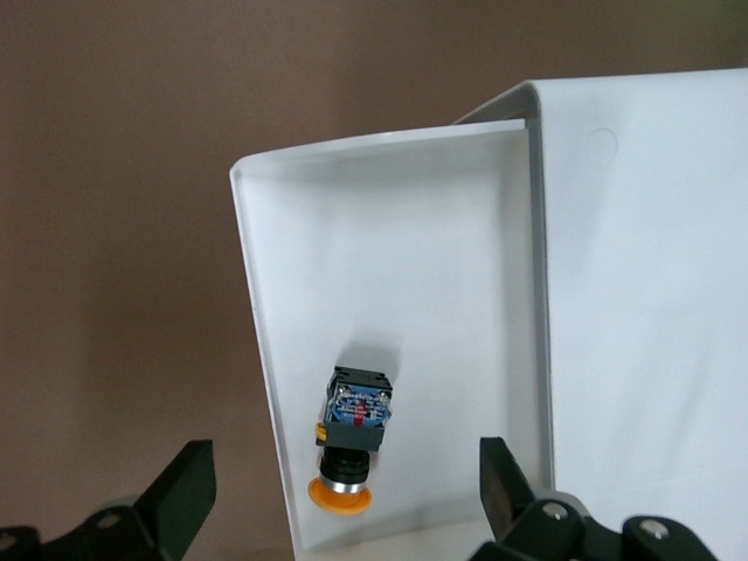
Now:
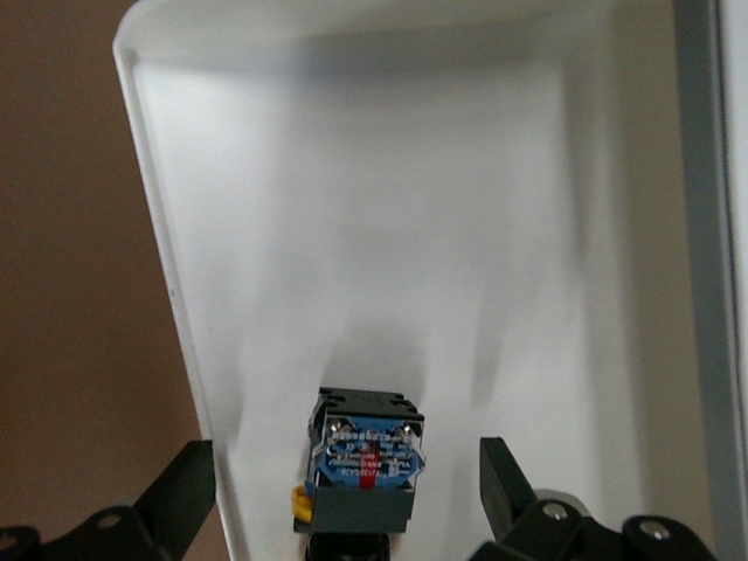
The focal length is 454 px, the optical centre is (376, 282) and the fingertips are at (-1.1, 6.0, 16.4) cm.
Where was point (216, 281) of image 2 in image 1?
[280, 301]
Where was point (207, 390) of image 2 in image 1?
[269, 363]
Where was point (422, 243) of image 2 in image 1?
[403, 282]
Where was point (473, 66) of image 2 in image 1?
[441, 175]
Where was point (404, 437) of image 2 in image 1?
[381, 399]
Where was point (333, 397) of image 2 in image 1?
[342, 373]
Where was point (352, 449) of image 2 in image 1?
[350, 403]
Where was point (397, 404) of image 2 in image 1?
[379, 380]
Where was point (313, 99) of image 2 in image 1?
[343, 197]
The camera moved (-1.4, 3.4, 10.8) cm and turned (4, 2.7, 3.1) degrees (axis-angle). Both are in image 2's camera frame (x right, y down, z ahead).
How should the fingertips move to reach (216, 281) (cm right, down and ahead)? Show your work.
In image 1: (280, 301)
Lens distortion: small
Corrected for the turn = (280, 301) rotated by (-4, -2.7, -3.1) degrees = (259, 339)
Parallax in y = 339 − 281 = 58 px
Pixels from centre = 339 − 282 = 57 px
Depth = (focal length × move down − pixels from centre × move ahead) ÷ parallax = (454 × 3.4 − 57 × 10.8) ÷ 58 = (1543.6 − 615.6) ÷ 58 = 928 ÷ 58 = 16.0 cm
Right of the camera = (x − centre x) × depth ÷ focal length = (216 − 376) × 16.0 ÷ 454 = -5.6 cm
Down from the camera = (y − centre y) × depth ÷ focal length = (281 − 282) × 16.0 ÷ 454 = 0.0 cm
From the fingertips = (right, down, depth) − fingertips = (-5.6, 0.0, 16.0) − (-1.1, 6.0, 16.4) = (-4.5, -6.0, -0.4) cm
Between the fingers? no
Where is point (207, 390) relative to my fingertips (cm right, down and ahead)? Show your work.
In image 1: (269, 363)
Lens distortion: small
Corrected for the turn = (269, 363) rotated by (-4, -2.7, -3.1) degrees = (250, 404)
Parallax in x = 250 − 207 = 43 px
Pixels from centre = 250 − 376 = -126 px
Depth = (focal length × move right − pixels from centre × move ahead) ÷ parallax = (454 × (-1.4) − (-126) × 10.8) ÷ 43 = (-635.6 − (-1360.8)) ÷ 43 = 725.2 ÷ 43 = 16.9 cm
Right of the camera = (x − centre x) × depth ÷ focal length = (207 − 376) × 16.9 ÷ 454 = -6.3 cm
Down from the camera = (y − centre y) × depth ÷ focal length = (390 − 282) × 16.9 ÷ 454 = 4.0 cm
From the fingertips = (right, down, depth) − fingertips = (-6.3, 4.0, 16.9) − (-1.1, 6.0, 16.4) = (-5.2, -2.0, 0.5) cm
Between the fingers? no
